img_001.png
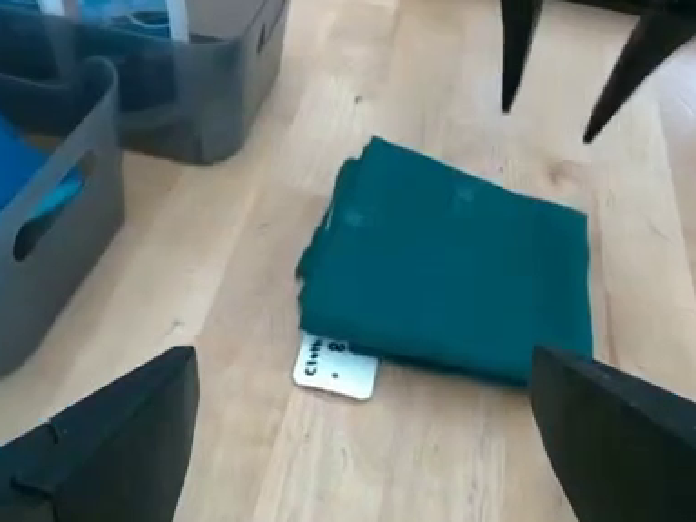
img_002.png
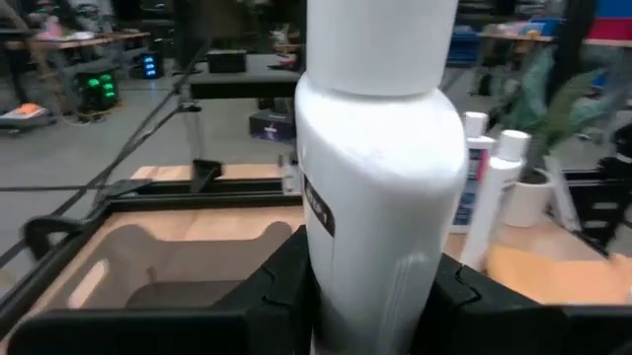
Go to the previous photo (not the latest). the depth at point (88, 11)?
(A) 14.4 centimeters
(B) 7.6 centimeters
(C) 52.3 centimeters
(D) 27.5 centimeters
D
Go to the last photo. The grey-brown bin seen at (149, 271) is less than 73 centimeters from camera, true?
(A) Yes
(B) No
A
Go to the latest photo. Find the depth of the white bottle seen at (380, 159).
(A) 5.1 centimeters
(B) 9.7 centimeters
A
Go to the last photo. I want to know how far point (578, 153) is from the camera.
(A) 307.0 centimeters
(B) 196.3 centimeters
A
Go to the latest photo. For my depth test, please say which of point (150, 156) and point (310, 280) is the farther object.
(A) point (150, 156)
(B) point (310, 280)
A
